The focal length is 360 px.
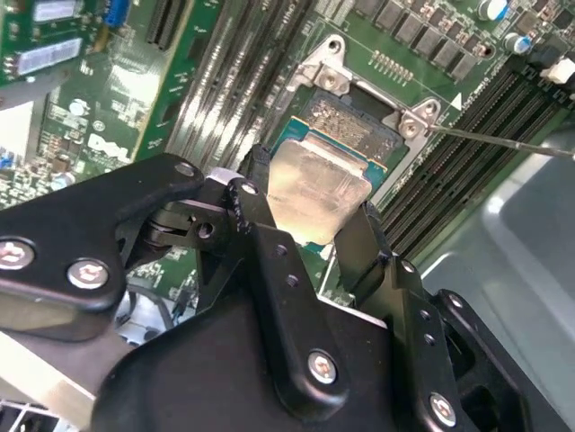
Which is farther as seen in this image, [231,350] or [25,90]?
[25,90]

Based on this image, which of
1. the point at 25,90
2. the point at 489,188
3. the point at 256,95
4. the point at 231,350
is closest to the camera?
the point at 231,350

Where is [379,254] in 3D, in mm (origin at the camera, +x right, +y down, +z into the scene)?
(33, 14, 125)

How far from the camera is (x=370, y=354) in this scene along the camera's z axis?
80 millimetres

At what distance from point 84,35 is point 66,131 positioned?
65 mm

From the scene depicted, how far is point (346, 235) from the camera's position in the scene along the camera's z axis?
151 mm

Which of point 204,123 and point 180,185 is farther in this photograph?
point 204,123

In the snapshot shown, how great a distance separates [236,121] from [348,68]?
0.06m

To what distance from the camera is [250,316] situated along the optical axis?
7.3 cm

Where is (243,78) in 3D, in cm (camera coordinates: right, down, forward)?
(-1.9, -6.2, 16.2)

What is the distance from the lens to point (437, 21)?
0.491ft

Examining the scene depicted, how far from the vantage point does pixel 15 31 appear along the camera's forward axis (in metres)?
0.09

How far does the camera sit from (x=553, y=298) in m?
0.15

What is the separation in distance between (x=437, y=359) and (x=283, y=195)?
0.08m

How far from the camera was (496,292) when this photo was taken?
17.3 cm

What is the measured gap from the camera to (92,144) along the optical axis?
7.11 inches

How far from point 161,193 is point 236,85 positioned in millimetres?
91

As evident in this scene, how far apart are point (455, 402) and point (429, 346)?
1.4cm

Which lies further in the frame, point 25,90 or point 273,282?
point 25,90

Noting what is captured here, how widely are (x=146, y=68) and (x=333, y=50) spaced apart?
85 mm

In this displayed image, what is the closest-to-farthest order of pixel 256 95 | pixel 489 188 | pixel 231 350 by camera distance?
pixel 231 350, pixel 256 95, pixel 489 188

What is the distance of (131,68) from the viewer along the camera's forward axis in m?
0.16

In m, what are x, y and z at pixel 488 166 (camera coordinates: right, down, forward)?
(0.107, -0.025, 0.187)
